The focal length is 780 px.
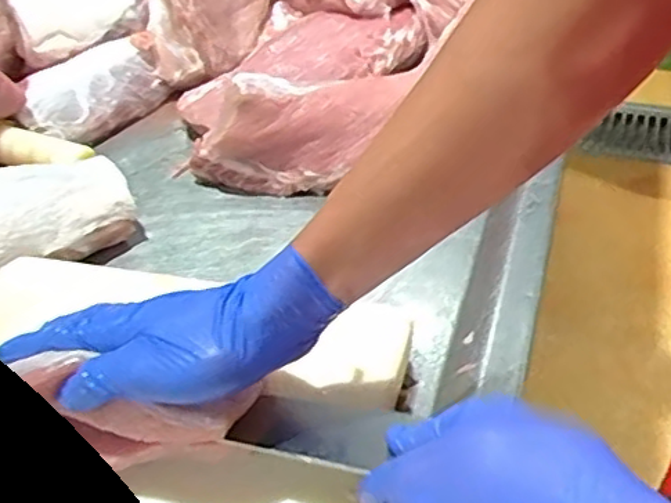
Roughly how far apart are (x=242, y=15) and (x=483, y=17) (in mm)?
526

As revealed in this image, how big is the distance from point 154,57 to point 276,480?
521 millimetres

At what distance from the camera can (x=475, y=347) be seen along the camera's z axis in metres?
0.494

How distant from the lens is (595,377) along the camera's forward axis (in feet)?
4.859

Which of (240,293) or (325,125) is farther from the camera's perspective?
(325,125)

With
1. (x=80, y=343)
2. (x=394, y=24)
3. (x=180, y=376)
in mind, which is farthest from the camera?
(x=394, y=24)

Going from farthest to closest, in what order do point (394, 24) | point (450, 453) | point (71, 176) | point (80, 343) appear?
1. point (394, 24)
2. point (71, 176)
3. point (80, 343)
4. point (450, 453)

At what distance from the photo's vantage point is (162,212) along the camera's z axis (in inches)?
25.67

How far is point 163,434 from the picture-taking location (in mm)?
380

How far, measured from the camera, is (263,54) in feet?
2.445

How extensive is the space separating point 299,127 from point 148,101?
22.8cm

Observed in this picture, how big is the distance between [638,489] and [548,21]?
18.0 centimetres

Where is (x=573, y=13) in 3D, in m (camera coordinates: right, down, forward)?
(0.094, -0.095, 0.312)

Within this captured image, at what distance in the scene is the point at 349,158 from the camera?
646mm

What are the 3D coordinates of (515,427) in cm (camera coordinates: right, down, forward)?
(7.2, 7.1, 31.6)

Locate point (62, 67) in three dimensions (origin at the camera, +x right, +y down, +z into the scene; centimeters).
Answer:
(-27.4, -18.6, 76.8)

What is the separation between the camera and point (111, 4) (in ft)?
2.531

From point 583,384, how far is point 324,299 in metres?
1.220

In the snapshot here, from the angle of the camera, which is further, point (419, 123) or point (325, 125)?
point (325, 125)

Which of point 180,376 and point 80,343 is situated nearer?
point 180,376

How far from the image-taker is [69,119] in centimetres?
73.0

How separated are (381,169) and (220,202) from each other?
337 mm

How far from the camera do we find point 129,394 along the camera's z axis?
1.219ft
